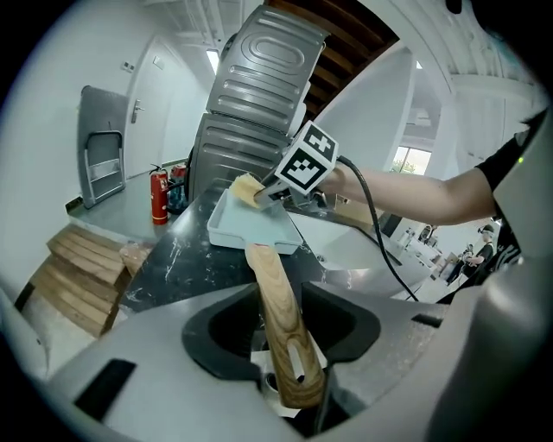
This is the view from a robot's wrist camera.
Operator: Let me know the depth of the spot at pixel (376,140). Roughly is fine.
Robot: 930 mm
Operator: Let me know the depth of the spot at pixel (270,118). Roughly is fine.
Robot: 606 mm
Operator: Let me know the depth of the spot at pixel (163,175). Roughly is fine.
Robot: 769 mm
